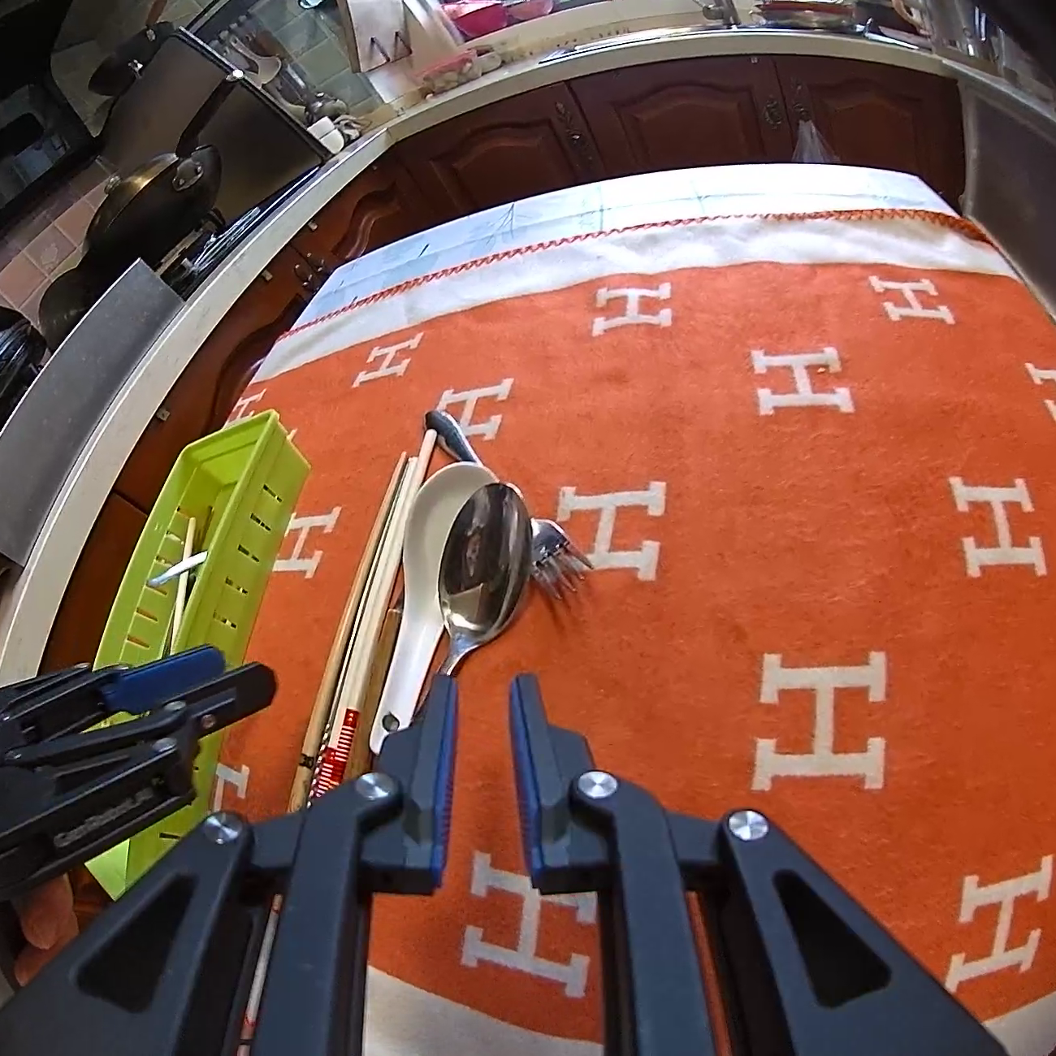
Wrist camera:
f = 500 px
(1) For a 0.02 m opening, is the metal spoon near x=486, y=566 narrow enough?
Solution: No.
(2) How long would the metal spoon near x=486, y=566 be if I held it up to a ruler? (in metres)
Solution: 0.061 m.
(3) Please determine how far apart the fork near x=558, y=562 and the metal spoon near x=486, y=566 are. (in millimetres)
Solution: 30 mm.
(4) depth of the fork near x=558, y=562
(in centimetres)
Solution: 19.6 cm.
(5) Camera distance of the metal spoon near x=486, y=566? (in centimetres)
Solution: 18.9 cm.
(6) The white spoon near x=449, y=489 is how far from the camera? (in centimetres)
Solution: 20.3 cm.
